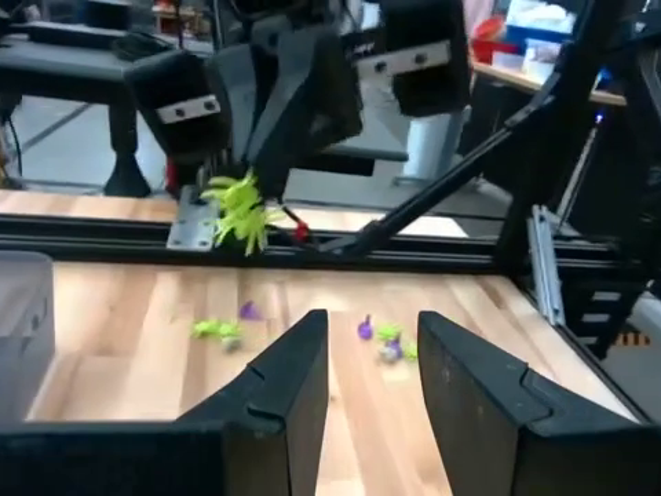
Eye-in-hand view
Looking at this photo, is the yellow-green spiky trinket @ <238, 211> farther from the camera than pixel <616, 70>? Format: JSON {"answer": false}
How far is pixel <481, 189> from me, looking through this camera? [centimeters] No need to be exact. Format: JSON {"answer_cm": 356}
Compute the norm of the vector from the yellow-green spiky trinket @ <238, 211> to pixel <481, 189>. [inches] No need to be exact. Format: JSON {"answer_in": 143}
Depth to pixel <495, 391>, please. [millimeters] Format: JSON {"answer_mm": 67}
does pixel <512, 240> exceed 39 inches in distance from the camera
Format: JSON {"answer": false}
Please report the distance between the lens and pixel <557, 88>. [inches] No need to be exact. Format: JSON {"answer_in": 19}
